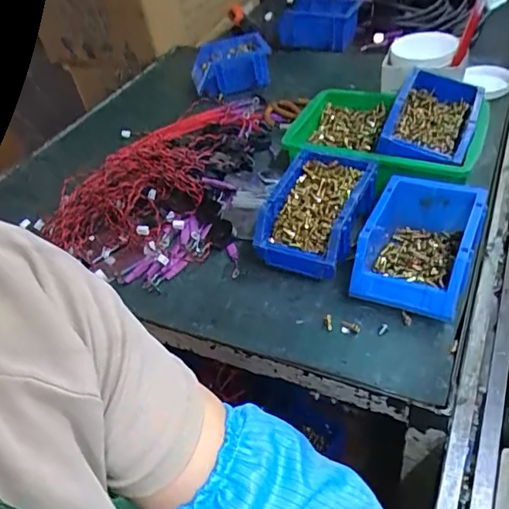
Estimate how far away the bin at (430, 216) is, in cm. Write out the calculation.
Edge pixels: (436, 180), (401, 310)
True size: about 14.9 cm
Size in pixels = sqrt((436 - 401)^2 + (310 - 180)^2) = 135 px
Focal length: about 500 px
Distance = focal length * true size / size in pixels = 500 * 14.9 / 135 = 55.2 cm
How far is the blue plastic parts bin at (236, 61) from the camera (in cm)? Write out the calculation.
Edge pixels: (191, 74), (269, 55)
True size: about 15.6 cm
Size in pixels = sqrt((269 - 191)^2 + (74 - 55)^2) = 80 px
Distance = focal length * true size / size in pixels = 500 * 15.6 / 80 = 97.5 cm
